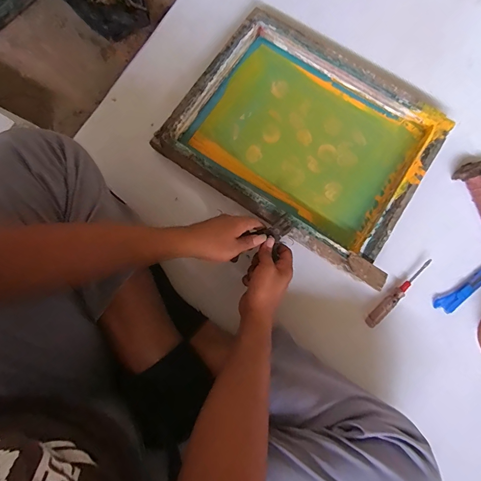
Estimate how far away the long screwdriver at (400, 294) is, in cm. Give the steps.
Edges: (431, 260), (367, 324)
Actual size across the view ~ 17.2 cm
Size in pixels = sqrt((431 - 367)**2 + (324 - 260)**2) = 91 px
Focal length ~ 330 px
Distance = focal length * actual size / size in pixels = 330 * 17.2 / 91 = 62.4 cm
